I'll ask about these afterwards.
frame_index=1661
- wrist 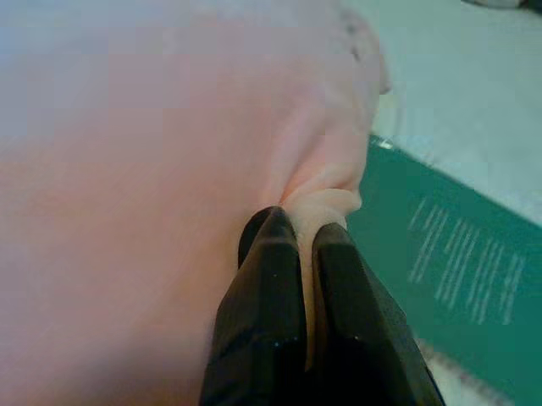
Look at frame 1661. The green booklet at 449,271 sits 26.3 centimeters from the camera.
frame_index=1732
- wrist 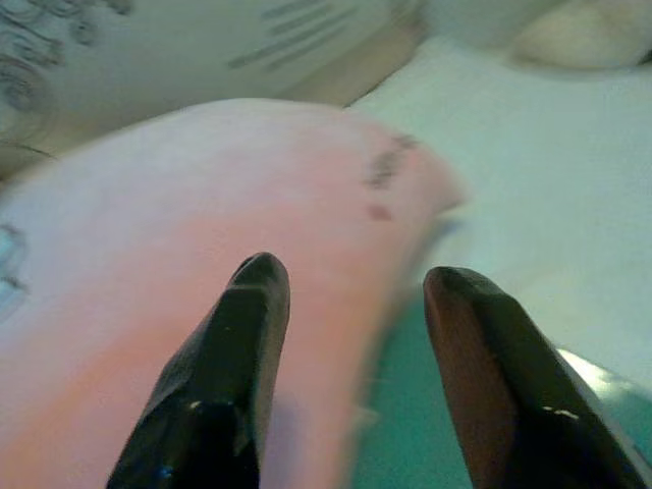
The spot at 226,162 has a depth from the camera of 23.1 centimeters.
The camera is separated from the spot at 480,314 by 7.5 centimeters.
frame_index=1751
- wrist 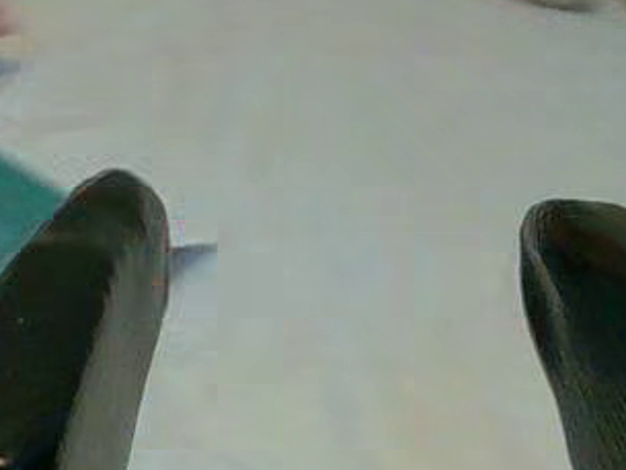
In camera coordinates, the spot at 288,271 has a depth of 48.2 centimeters.
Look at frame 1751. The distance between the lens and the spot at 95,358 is 6.7 centimeters.
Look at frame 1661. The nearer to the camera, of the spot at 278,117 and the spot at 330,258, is the spot at 330,258.
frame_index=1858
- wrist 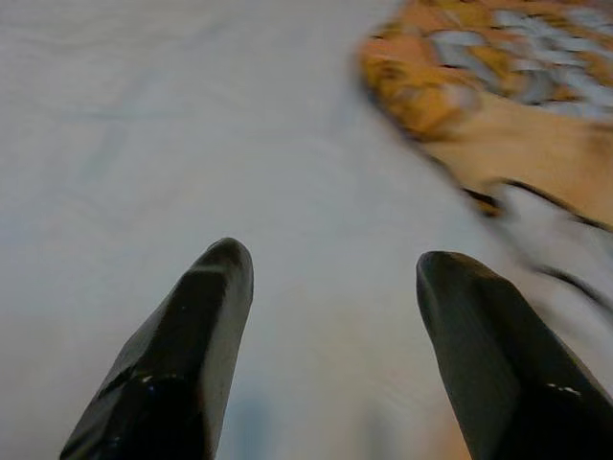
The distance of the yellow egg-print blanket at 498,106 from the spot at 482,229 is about 13.7 centimeters.
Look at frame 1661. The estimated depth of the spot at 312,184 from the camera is 11.1 centimeters.
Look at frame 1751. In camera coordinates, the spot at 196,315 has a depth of 43.3 centimeters.
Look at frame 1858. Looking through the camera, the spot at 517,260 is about 27.4 centimeters away.
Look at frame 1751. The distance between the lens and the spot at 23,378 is 6.3 centimeters.
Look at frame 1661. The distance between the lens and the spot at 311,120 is 12.9 centimeters.
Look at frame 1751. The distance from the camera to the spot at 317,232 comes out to 52.4 centimeters.
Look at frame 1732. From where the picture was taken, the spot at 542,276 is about 34.6 centimeters away.
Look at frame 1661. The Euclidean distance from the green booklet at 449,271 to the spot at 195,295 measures 23.8 centimeters.
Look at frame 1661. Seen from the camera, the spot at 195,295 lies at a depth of 8.4 centimeters.
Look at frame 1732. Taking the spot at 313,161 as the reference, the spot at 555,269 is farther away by 10.9 centimeters.
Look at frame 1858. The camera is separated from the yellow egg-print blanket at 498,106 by 35.7 centimeters.
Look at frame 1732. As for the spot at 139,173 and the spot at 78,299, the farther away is the spot at 139,173.
